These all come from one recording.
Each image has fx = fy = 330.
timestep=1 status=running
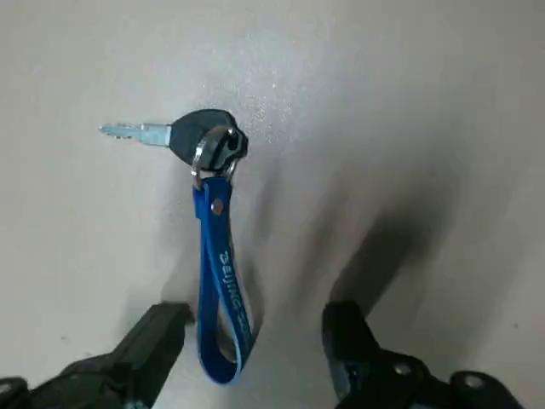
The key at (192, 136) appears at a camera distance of 14.4 centimetres.
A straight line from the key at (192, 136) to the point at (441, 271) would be 13.2 centimetres long.
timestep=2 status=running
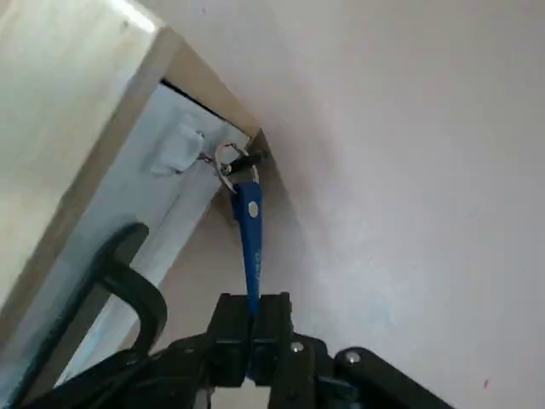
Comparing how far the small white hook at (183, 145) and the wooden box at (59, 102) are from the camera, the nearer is the wooden box.
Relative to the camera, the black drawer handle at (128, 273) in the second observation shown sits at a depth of 13.5 centimetres.
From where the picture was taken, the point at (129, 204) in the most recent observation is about 11.8 centimetres away.
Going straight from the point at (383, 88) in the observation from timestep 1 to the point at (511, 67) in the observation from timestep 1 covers 5.7 centimetres.
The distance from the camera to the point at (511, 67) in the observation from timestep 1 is 14.4 centimetres.
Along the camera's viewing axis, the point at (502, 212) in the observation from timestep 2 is 27.4 centimetres out.
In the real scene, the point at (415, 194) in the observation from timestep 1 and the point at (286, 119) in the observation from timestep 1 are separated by 6.9 centimetres, point to point.
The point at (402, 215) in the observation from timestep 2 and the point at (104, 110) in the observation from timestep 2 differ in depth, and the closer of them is the point at (104, 110) in the observation from timestep 2.
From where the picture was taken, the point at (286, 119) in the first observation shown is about 14.9 centimetres away.
